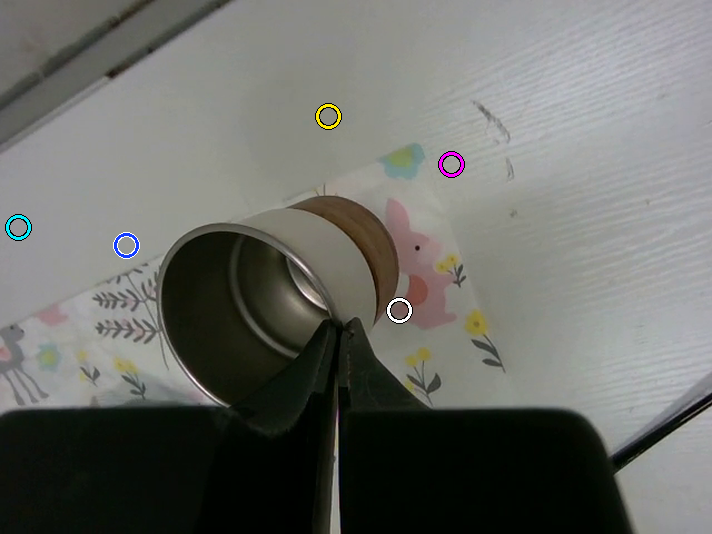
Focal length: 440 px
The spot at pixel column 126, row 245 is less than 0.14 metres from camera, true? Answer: No
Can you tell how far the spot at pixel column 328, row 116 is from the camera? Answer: Somewhere near 0.251 metres.
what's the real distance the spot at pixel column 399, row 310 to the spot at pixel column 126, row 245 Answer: Looks like 0.206 metres.
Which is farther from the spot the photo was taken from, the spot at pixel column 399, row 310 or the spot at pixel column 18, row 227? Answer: My answer is the spot at pixel column 18, row 227.
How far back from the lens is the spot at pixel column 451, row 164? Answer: 0.235 metres, roughly.
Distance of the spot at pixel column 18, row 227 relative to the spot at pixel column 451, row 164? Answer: approx 0.344 metres
